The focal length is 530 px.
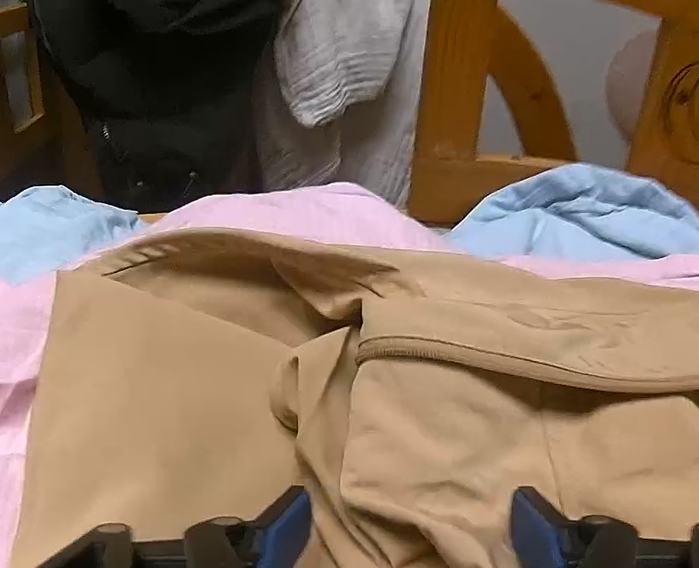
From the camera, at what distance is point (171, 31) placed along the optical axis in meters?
0.506

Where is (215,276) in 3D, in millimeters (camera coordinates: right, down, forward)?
(-56, -4, 215)

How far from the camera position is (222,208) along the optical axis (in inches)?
10.21

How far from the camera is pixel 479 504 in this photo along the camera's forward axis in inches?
5.83

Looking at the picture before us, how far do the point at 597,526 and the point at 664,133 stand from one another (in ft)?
1.285

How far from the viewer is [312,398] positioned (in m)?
0.179

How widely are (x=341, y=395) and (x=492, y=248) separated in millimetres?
180

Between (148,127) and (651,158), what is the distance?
54.0 centimetres

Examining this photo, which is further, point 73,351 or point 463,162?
point 463,162

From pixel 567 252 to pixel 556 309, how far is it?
148 millimetres

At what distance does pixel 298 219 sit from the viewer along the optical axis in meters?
0.256

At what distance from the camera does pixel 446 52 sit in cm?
34.7

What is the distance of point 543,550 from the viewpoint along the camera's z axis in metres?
0.100

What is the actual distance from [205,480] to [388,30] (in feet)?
2.186

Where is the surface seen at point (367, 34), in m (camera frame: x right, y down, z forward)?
(0.016, -0.346, 0.669)

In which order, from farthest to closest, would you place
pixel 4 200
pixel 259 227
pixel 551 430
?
pixel 4 200 > pixel 259 227 > pixel 551 430

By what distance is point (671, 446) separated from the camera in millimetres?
159

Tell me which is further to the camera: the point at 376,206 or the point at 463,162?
the point at 463,162

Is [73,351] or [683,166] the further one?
[683,166]

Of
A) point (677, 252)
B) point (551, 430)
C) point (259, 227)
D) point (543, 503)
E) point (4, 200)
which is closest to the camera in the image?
point (543, 503)

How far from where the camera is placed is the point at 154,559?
0.088m

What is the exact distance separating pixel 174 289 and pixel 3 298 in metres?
0.097

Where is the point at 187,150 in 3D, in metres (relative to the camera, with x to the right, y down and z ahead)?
(-0.192, -0.161, 0.591)
